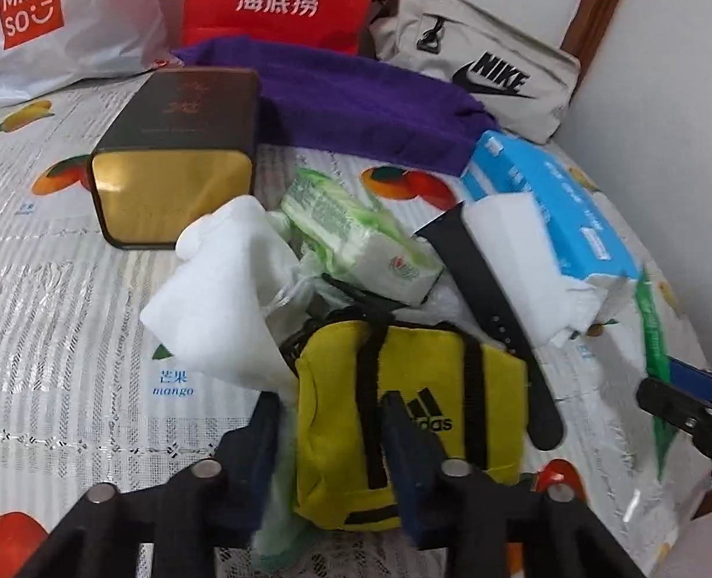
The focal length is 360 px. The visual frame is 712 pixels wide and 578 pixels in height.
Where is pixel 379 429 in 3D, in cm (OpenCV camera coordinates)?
(0.8, 4.5, 10.9)

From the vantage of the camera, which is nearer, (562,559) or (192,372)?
(562,559)

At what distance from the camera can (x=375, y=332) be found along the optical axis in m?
0.124

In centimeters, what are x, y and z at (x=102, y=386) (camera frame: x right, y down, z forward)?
(-10.2, 3.8, 11.5)

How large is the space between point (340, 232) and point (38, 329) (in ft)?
0.484

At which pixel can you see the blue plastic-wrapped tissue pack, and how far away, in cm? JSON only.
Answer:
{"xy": [546, 197], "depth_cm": 21.4}

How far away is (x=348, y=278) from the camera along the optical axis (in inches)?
5.30

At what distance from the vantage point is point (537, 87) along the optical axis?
432mm

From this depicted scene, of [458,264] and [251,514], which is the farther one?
[458,264]

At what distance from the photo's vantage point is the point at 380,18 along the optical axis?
1.361 feet

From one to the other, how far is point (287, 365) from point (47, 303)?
131mm

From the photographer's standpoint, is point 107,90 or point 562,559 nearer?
point 562,559

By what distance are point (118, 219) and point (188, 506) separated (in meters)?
0.146

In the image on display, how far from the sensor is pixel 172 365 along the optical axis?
0.431ft

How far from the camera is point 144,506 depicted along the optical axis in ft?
0.192

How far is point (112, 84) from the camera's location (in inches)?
11.13

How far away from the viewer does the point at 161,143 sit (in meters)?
0.127

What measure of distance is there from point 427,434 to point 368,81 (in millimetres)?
427
